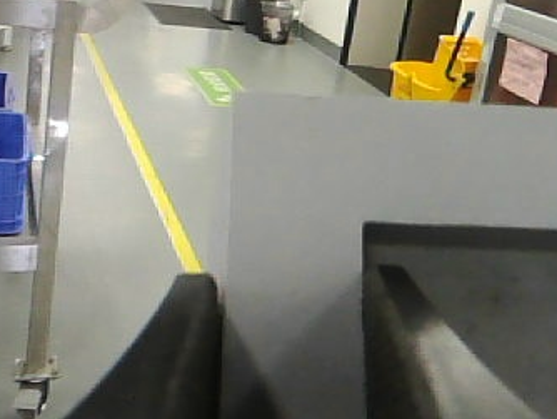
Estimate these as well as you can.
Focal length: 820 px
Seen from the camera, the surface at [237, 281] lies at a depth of five inches.
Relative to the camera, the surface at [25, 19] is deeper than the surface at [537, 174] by fifty-one inches.
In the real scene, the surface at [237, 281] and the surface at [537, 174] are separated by two inches, point to point.
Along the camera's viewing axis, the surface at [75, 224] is one hundred six inches out.
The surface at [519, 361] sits five inches from the camera.
